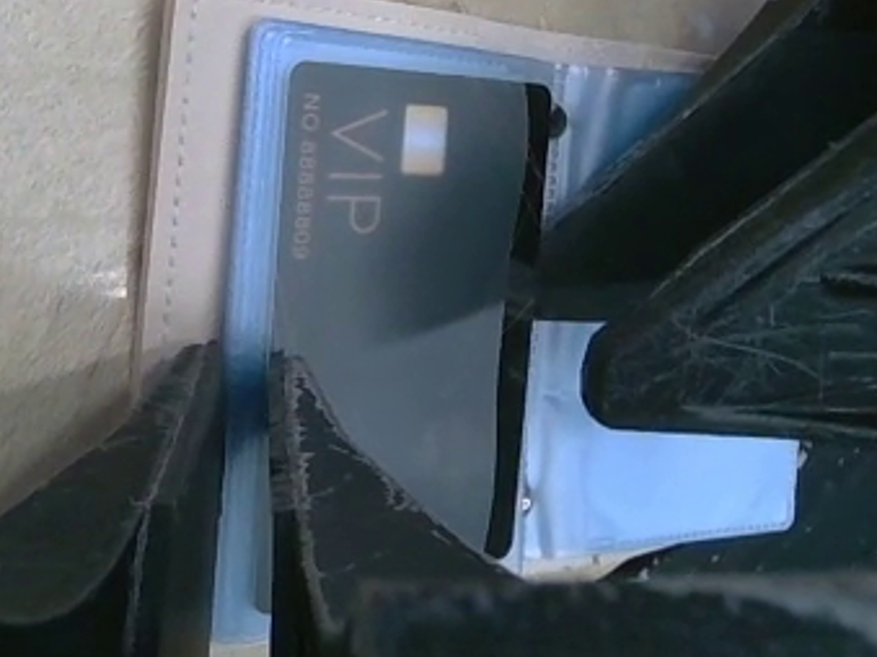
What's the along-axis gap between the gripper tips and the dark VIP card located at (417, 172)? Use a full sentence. Looking down the gripper's axis, the fingertips are behind the dark VIP card by 1.2 inches.
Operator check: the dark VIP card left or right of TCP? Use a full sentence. Measured against the claw, the dark VIP card lies right.
